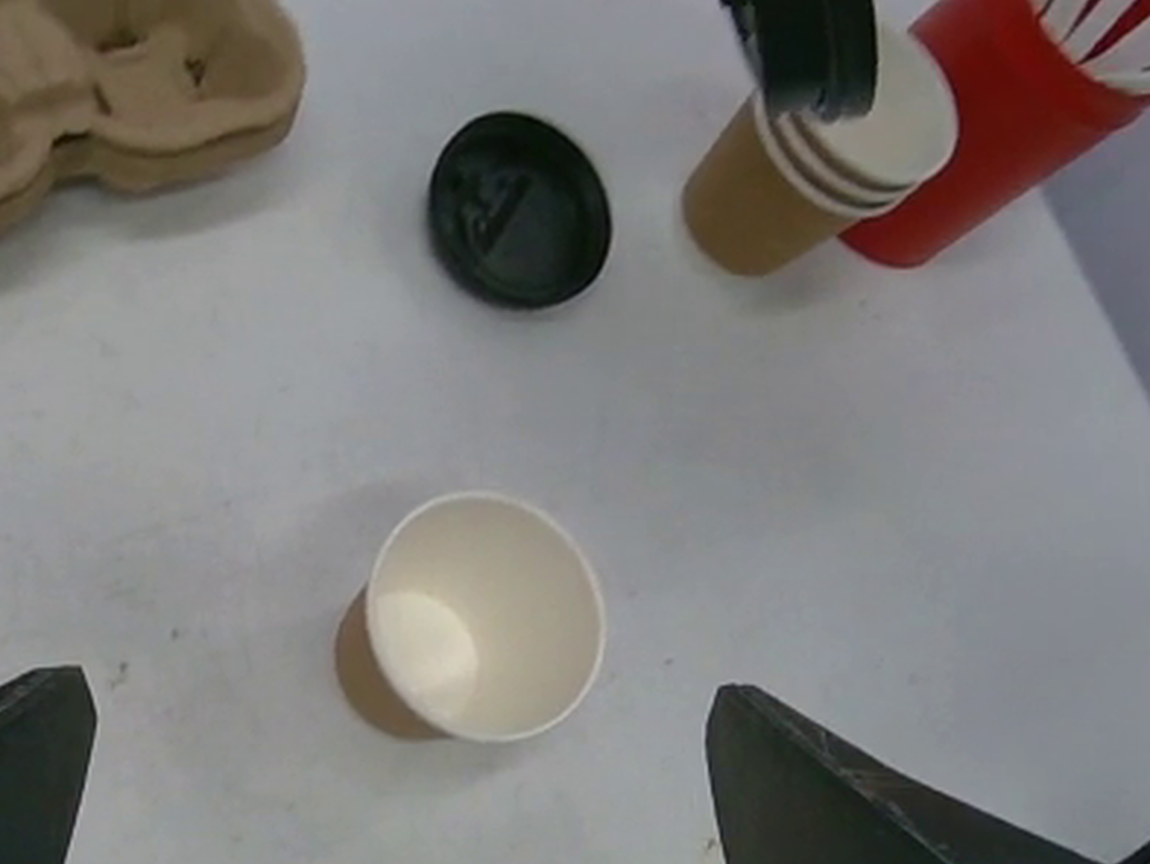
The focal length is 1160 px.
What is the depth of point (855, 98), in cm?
24.9
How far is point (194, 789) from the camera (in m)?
0.430
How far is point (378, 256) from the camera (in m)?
0.523
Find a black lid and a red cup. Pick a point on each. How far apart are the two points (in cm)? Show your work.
Black lid: at (519, 221), depth ≈ 53.7 cm
Red cup: at (1034, 109), depth ≈ 52.2 cm
Offset in the image plane ≈ 24.0 cm
Depth offset = 53.7 − 52.2 = 1.5 cm
Total distance = √(offset in the image plane² + depth offset²) = √(24.0² + 1.5²) = 24.0 cm
